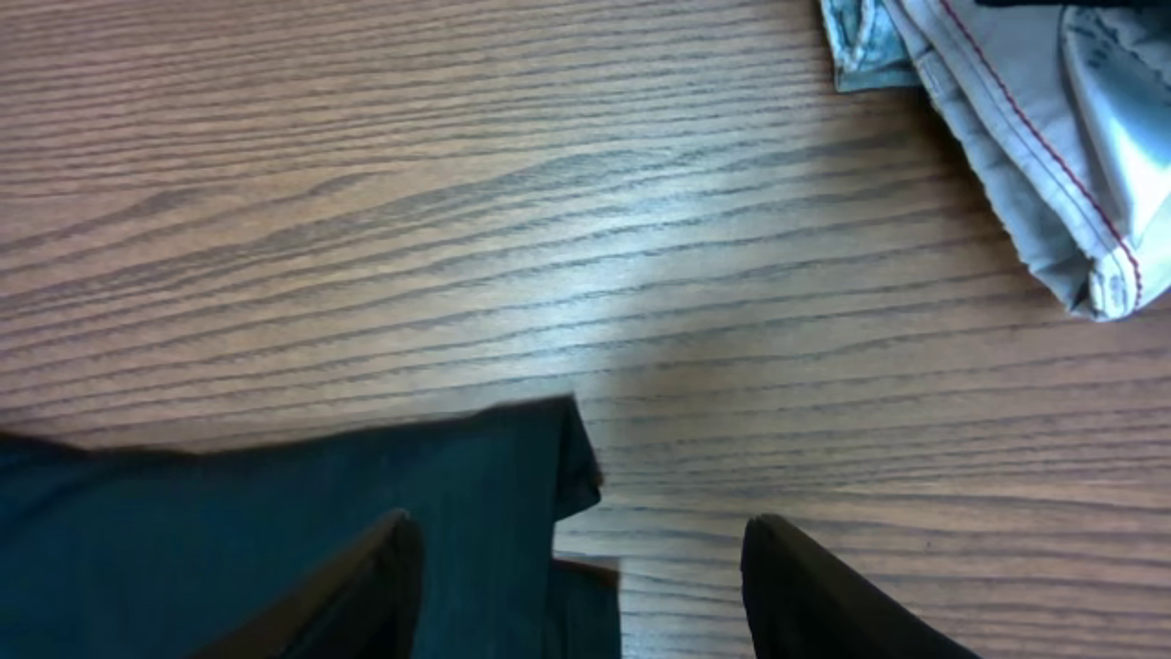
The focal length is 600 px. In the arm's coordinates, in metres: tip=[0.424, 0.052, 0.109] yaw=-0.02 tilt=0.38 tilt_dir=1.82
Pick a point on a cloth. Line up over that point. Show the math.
Cloth: pixel (160, 540)
Spot straight below the gripper: (617, 405)
Gap right in the image ≈ -0.182 m
Gap up in the image ≈ -0.061 m
Image right, in the arm's axes = (cos(yaw), sin(yaw)) = (cos(-0.02), sin(-0.02)) = (1.000, -0.020)
Image up, in the arm's axes = (-sin(yaw), cos(yaw)) = (0.020, 1.000)
Move = gap right × image right + gap up × image up = -0.182 × (1.000, -0.020) + (-0.061) × (0.020, 1.000) = (-0.183, -0.057) m
New position = tip + move = (0.424, 0.052) + (-0.183, -0.057) = (0.241, -0.005) m
Distance to move = √((-0.183)² + (-0.057)²) = 0.192 m
Lined up already (within 0.02 m)? 0.192 ≥ 0.02, so no
